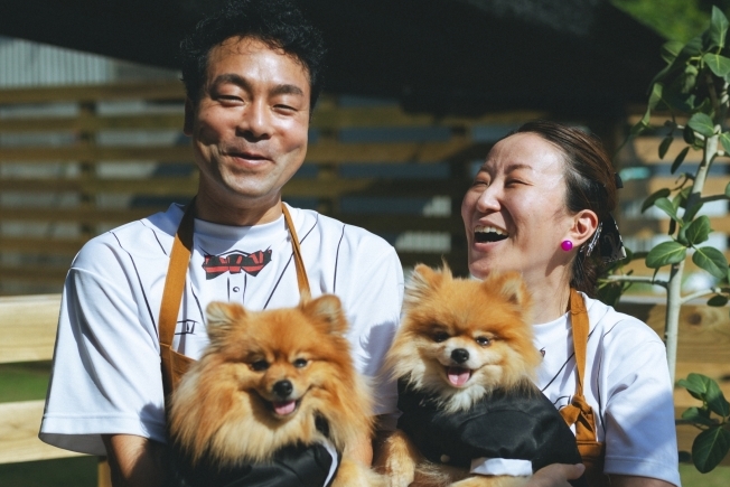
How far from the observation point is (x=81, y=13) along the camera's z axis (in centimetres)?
395

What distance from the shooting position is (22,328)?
11.1 feet

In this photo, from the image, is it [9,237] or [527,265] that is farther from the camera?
[9,237]

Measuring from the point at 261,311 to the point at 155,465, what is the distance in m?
0.47

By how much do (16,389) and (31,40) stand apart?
4.19 m

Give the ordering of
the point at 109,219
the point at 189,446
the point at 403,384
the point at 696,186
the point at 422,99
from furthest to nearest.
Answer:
the point at 109,219, the point at 422,99, the point at 696,186, the point at 403,384, the point at 189,446

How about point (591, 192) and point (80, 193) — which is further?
point (80, 193)

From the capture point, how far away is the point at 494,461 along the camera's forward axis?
2.20 meters

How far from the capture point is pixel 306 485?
205cm

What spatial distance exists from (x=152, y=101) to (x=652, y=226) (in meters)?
5.48

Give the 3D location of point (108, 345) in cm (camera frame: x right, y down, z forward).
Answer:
(-64, 25, 218)

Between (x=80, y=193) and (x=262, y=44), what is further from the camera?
(x=80, y=193)

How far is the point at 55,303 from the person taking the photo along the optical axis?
11.3ft

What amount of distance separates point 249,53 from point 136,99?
7543 millimetres

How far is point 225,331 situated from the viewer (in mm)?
2055

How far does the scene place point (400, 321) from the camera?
2471 millimetres

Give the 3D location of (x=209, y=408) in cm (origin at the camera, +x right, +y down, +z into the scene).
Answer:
(-36, 38, 201)

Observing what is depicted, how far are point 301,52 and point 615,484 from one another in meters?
1.45

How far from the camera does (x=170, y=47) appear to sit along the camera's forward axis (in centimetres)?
455

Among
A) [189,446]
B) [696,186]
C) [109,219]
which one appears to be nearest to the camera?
[189,446]

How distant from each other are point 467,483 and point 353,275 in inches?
24.8

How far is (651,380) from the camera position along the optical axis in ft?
7.63

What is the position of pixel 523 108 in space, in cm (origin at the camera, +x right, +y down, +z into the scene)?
(138, -118, 754)
